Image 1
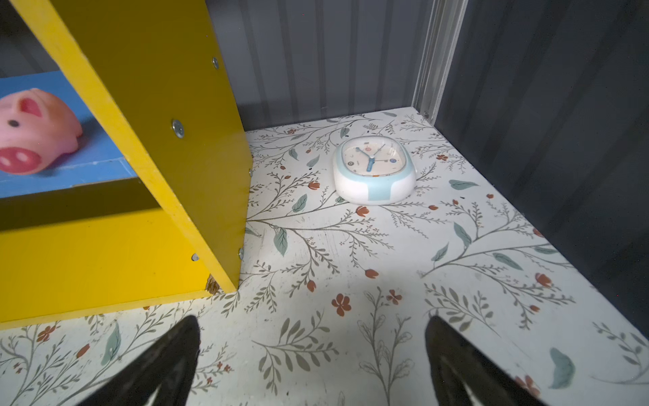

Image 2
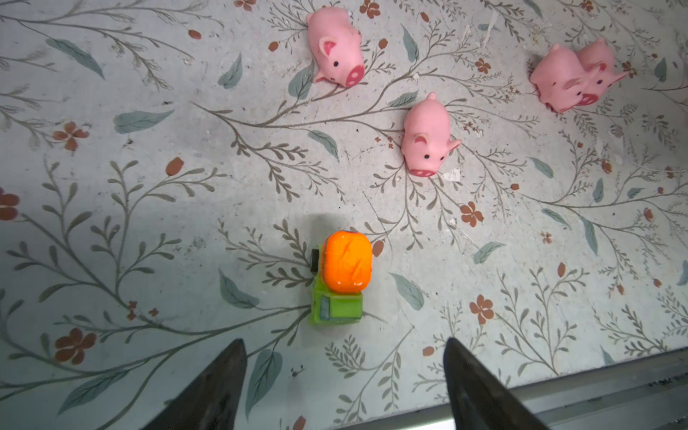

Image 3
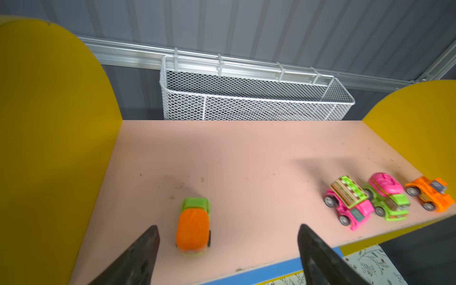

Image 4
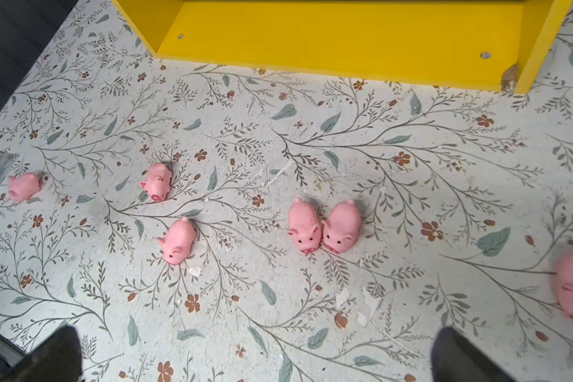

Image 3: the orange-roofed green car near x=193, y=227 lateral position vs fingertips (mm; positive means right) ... -26
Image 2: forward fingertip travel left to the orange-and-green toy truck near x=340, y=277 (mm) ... 31
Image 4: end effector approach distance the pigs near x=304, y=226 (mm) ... 215
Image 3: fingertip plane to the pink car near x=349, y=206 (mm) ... 70
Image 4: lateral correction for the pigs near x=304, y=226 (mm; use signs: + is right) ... 50
